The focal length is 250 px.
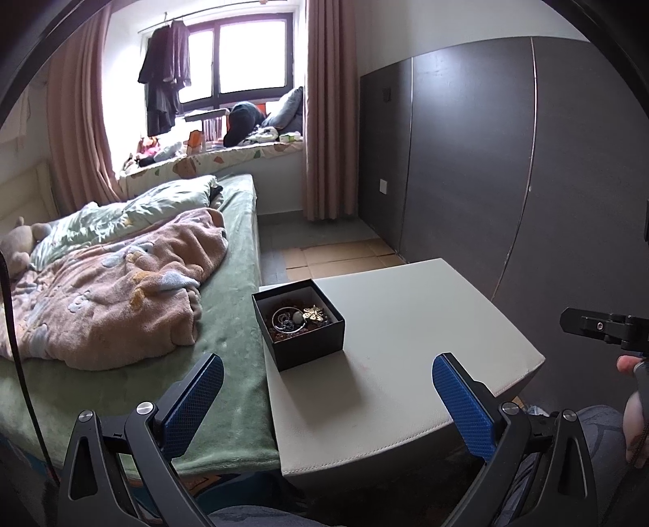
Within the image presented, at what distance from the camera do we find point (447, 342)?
36.6 cm

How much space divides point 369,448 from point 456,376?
21.2 centimetres

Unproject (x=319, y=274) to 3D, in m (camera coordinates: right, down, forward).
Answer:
(-0.040, -0.039, 1.345)

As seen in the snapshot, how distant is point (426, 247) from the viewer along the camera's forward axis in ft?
3.918

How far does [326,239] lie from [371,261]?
0.406 metres

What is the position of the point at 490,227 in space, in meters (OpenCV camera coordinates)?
(0.598, -0.200, 0.755)

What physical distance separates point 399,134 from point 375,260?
760 mm

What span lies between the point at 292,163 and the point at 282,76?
137.6 centimetres

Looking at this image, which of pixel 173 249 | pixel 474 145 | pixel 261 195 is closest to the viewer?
pixel 173 249

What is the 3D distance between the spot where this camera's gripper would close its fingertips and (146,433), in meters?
0.098

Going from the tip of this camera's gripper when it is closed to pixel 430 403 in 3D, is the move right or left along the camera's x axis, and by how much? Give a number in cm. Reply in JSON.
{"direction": "right", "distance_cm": 13.7}

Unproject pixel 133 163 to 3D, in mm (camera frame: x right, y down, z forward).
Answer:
(-1699, -1042, 1517)

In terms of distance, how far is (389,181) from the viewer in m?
1.430

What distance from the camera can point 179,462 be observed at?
0.199m

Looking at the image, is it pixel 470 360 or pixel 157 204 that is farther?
pixel 157 204

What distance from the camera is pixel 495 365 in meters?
0.310

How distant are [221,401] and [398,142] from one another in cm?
145.1

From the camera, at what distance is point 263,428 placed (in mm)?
259

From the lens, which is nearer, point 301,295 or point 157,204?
point 301,295

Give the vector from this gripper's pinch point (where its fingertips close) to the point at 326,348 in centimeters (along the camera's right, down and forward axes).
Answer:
(0.1, 6.1, 21.8)

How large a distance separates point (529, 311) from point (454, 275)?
1.339ft

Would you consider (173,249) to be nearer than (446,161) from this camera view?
Yes

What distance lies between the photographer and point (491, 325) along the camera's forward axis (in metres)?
0.384

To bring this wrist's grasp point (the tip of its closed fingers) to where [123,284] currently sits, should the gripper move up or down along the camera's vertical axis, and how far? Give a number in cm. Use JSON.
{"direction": "up", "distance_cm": 3.0}

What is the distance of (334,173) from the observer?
1.677 m

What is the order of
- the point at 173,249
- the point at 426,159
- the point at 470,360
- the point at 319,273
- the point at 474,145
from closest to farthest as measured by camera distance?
the point at 470,360 < the point at 173,249 < the point at 474,145 < the point at 426,159 < the point at 319,273

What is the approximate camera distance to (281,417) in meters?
0.270
